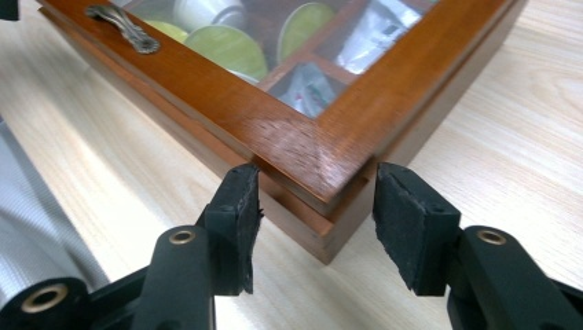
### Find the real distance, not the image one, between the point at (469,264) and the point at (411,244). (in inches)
0.6

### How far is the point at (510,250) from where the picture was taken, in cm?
6.1

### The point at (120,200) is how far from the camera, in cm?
18.1

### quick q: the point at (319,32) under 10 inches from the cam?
Yes

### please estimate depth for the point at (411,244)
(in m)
0.076

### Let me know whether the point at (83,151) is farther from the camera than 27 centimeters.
No

